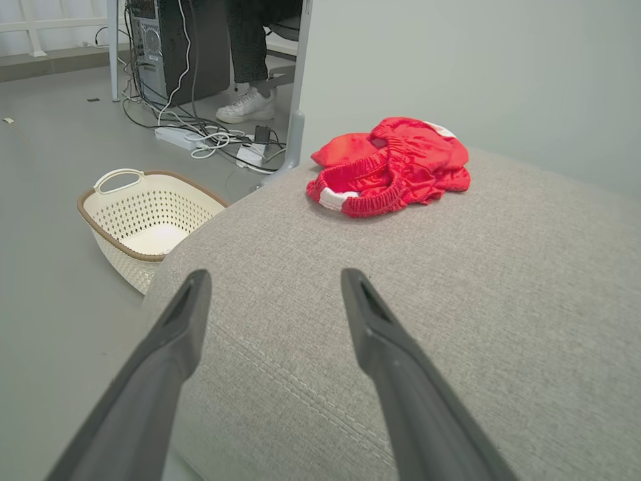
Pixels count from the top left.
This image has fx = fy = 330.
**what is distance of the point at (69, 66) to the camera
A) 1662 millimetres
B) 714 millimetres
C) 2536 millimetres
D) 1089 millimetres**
A)

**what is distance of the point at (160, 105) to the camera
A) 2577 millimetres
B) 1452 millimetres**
B)

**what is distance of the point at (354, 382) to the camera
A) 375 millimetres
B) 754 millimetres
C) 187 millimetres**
C)

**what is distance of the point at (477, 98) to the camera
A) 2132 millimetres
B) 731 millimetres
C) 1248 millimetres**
B)

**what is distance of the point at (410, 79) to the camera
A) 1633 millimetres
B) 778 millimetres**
B)

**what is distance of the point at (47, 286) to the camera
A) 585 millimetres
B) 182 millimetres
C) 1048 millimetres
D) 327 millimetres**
A)

